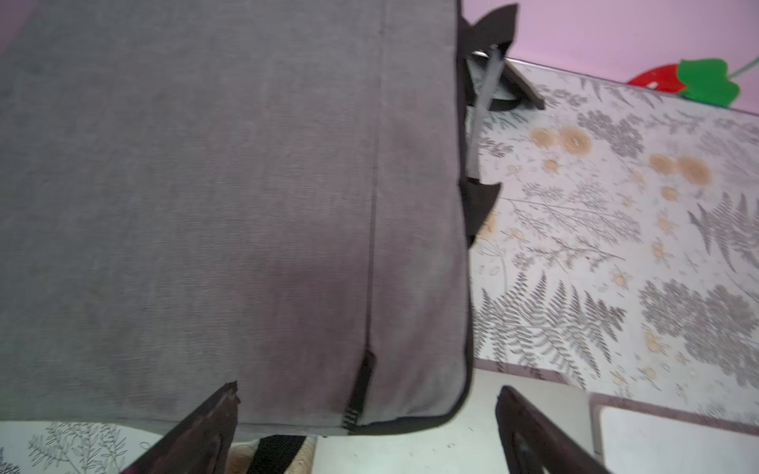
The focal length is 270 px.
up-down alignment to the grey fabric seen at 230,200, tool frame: 4 cm up
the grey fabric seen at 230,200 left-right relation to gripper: left
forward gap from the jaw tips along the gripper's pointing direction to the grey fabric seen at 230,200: 8 cm
